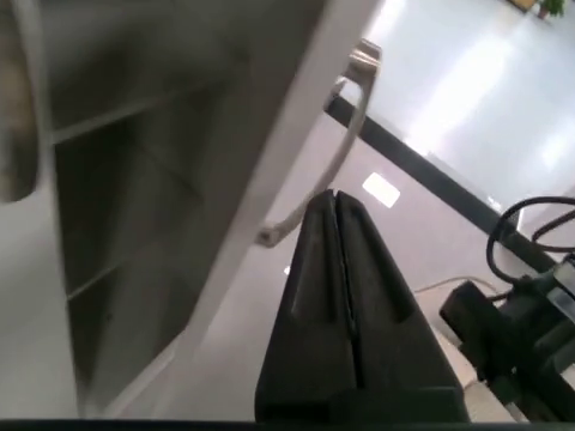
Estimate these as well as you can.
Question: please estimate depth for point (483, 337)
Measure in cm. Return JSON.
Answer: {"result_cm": 27.2}

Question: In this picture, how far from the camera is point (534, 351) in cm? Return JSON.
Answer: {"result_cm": 25.3}

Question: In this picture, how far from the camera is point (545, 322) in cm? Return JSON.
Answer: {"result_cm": 25.4}

